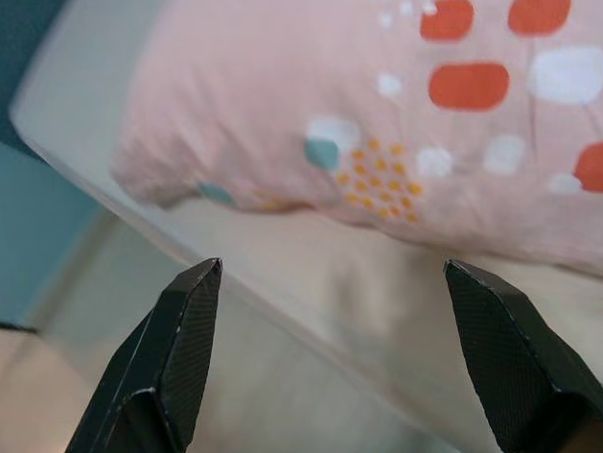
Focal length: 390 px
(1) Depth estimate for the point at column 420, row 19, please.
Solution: Roughly 20.4 centimetres.
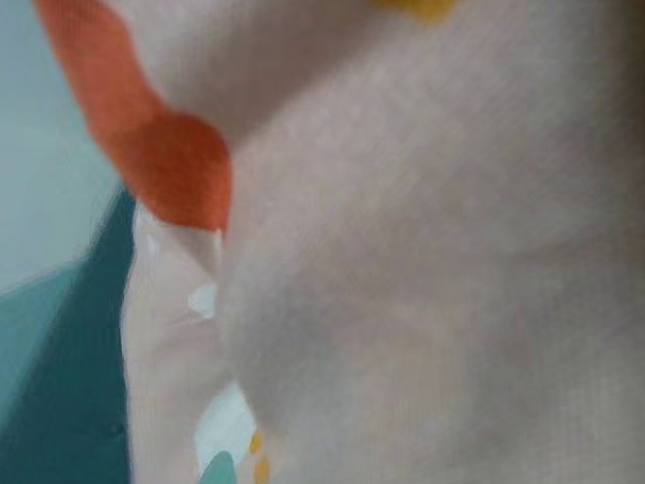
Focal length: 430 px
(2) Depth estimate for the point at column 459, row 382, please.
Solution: Roughly 10.9 centimetres.
